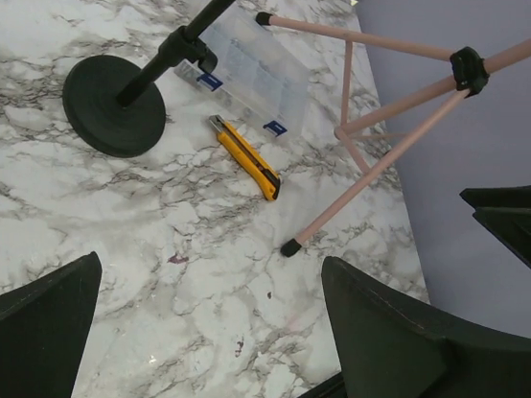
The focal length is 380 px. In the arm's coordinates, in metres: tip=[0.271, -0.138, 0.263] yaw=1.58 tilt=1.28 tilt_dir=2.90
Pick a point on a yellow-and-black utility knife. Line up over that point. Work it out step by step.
Yellow-and-black utility knife: pixel (229, 137)
Where the gripper would land: (47, 306)
Gap right in the picture ≈ 0.190 m
Gap up in the picture ≈ 0.225 m
Picture right, in the arm's axes = (cos(yaw), sin(yaw)) = (cos(1.58), sin(1.58)) = (-0.009, 1.000)
Picture up, in the arm's axes = (-sin(yaw), cos(yaw)) = (-1.000, -0.009)
Move = gap right · picture right + gap up · picture up = 0.190 · (-0.009, 1.000) + 0.225 · (-1.000, -0.009) = (-0.227, 0.188) m
Goal = tip + move = (0.271, -0.138) + (-0.227, 0.188) = (0.044, 0.050) m
Length of the move = √((-0.227)² + 0.188²) = 0.295 m
Lined up to begin with (within 0.02 m)? 0.295 ≥ 0.02, so no
